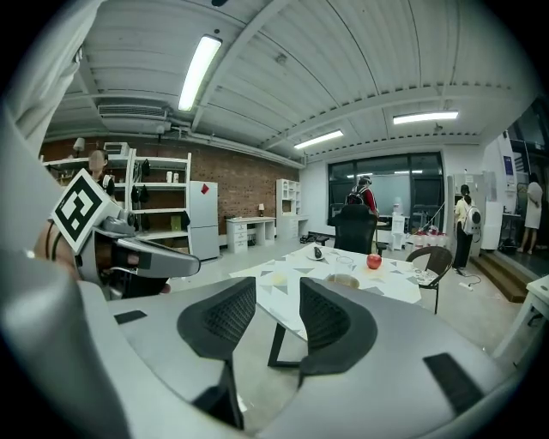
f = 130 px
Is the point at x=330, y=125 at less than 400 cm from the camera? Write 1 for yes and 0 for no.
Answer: 1
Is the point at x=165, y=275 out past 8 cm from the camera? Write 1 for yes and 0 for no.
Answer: 1
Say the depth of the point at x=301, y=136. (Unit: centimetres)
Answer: 308.6
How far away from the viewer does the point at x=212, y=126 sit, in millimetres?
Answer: 2460
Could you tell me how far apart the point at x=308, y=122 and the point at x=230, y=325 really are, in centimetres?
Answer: 314.4
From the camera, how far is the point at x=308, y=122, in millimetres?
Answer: 2366
